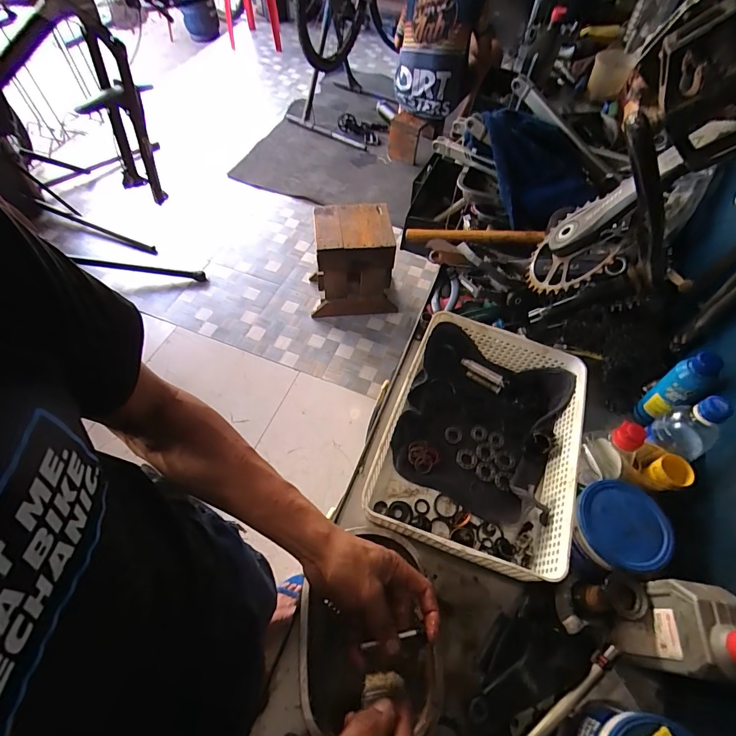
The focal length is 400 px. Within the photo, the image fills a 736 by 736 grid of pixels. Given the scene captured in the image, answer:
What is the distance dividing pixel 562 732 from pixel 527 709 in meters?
0.04

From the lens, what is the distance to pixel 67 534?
0.23 metres

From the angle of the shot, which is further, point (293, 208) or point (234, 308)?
point (293, 208)

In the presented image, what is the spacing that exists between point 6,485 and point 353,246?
1397 mm

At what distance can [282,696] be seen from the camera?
0.43 metres

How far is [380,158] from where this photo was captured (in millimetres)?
2394

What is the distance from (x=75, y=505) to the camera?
238mm

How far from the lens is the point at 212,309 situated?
70.15 inches

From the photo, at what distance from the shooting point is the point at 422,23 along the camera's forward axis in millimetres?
1978

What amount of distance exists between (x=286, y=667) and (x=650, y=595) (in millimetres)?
403

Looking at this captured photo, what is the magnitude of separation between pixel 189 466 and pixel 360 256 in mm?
1224

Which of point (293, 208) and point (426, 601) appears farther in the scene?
point (293, 208)

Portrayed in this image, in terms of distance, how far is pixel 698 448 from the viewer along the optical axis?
0.50 meters

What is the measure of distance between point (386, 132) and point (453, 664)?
276.8cm

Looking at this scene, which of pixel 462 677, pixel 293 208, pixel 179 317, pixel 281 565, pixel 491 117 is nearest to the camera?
pixel 462 677

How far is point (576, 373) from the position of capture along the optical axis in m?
0.61

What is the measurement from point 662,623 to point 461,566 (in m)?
0.21

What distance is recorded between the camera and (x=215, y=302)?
1799mm

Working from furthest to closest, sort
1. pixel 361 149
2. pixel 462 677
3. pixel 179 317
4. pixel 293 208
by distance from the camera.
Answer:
1. pixel 361 149
2. pixel 293 208
3. pixel 179 317
4. pixel 462 677

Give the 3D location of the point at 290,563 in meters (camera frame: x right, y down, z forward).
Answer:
(-0.240, 0.602, 1.220)

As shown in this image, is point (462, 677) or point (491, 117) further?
point (491, 117)

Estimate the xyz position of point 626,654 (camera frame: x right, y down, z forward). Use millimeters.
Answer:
(288, 319, 442)

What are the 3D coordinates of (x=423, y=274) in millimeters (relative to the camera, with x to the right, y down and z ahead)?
(280, -468, 1995)
